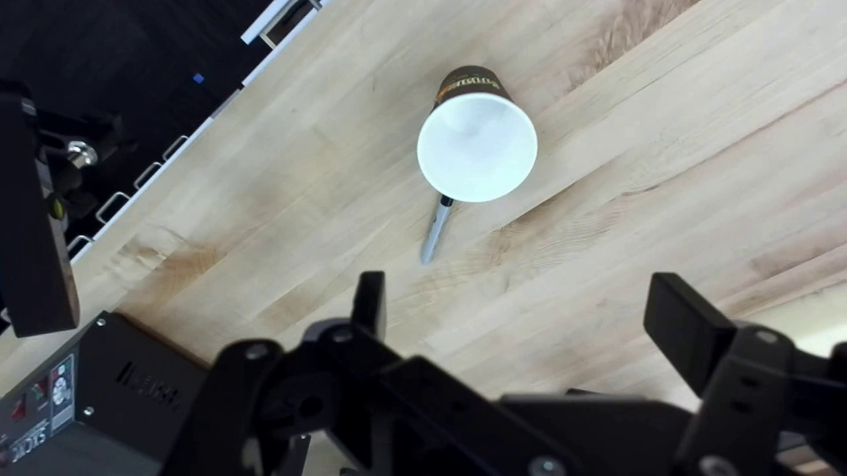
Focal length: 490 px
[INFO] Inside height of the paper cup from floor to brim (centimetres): 9.9
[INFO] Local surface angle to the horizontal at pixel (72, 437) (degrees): 6
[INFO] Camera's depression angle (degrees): 53
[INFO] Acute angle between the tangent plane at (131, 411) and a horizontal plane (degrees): 90
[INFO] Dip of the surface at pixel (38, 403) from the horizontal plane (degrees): 67
